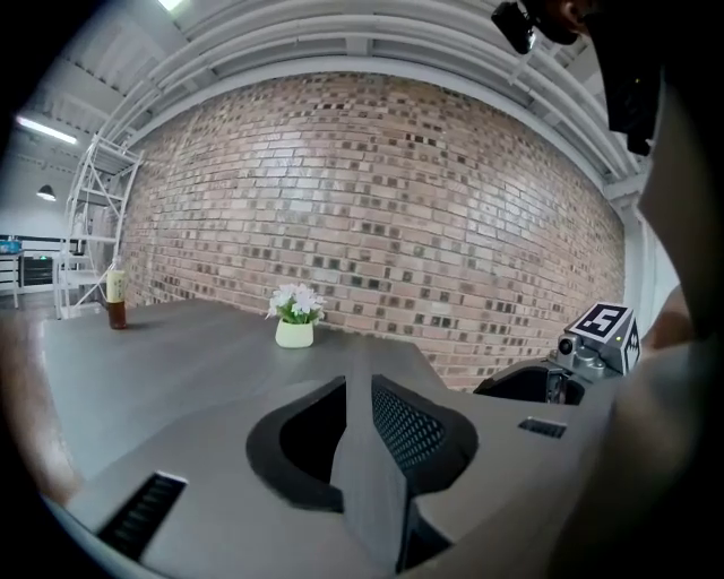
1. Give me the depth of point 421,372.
487 mm
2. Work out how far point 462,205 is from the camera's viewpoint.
709 mm
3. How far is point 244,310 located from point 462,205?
1182 mm
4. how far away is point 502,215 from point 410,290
660 mm
